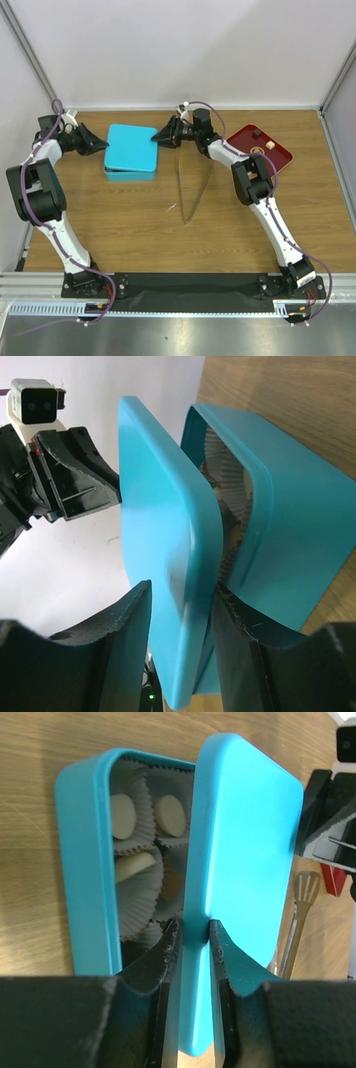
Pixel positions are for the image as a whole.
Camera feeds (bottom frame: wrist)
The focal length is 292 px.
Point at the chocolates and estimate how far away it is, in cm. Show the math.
Position in the image: (169, 814)
Opposite edges: (170, 795), (170, 835)
Apparent span = 835 - 795 = 40 px
True span ~ 3.3 cm
Depth = focal length * true span / apparent span = 292 * 3.3 / 40 = 24.1 cm
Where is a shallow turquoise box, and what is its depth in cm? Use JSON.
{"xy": [82, 860], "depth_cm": 17.4}
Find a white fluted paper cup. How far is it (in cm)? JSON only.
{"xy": [138, 886], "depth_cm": 22.4}
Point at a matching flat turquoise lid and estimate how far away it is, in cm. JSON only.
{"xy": [245, 860], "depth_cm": 18.3}
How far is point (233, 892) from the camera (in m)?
0.18
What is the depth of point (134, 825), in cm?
21.1
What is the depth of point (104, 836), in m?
0.16
